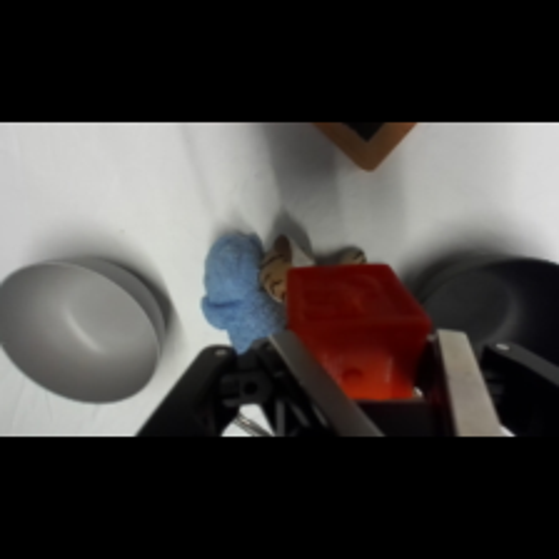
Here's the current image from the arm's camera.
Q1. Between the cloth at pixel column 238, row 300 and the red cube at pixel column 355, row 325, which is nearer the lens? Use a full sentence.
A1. Looking at the red cube at pixel column 355, row 325 and the cloth at pixel column 238, row 300, the camera sits closer to the red cube.

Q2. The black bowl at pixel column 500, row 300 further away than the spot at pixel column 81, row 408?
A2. no

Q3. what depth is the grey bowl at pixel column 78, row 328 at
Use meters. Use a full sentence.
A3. In this image, the depth of the grey bowl at pixel column 78, row 328 is roughly 0.376 meters.

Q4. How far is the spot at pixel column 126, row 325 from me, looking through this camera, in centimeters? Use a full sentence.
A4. Looking through the camera, the spot at pixel column 126, row 325 is about 37.4 centimeters away.

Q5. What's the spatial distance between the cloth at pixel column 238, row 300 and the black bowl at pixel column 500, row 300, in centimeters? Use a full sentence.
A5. The real-world distance between the cloth at pixel column 238, row 300 and the black bowl at pixel column 500, row 300 is approximately 28.4 centimeters.

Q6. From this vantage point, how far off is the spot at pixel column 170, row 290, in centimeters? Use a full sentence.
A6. From where the picture was taken, the spot at pixel column 170, row 290 is about 35.6 centimeters away.

